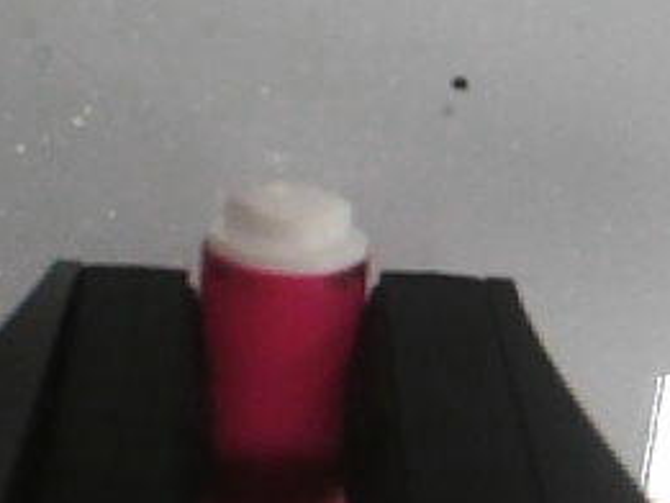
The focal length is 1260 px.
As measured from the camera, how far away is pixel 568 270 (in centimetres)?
13.1

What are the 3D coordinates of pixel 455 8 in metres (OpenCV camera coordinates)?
(0.012, -0.024, 0.124)

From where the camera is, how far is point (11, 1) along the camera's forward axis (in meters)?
0.12

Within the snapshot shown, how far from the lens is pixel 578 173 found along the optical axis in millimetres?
129

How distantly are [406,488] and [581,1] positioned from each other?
0.193 ft

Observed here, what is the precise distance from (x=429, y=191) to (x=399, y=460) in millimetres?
44

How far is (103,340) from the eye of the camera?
100 mm

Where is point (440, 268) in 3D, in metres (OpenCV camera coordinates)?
(0.011, 0.002, 0.131)

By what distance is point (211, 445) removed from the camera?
111mm

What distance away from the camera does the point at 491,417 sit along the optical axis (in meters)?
0.10

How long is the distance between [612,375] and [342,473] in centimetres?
3.5

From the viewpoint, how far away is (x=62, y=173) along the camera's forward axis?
0.416 feet

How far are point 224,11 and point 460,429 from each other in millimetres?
51

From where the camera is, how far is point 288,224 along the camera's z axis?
10.8 centimetres

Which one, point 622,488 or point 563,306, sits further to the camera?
point 563,306

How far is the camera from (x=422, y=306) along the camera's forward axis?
108mm

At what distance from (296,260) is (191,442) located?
0.02 metres

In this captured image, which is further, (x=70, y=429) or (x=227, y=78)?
(x=227, y=78)

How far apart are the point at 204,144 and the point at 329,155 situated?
0.042 feet

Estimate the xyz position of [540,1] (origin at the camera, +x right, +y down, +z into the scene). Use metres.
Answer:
(0.021, -0.025, 0.124)
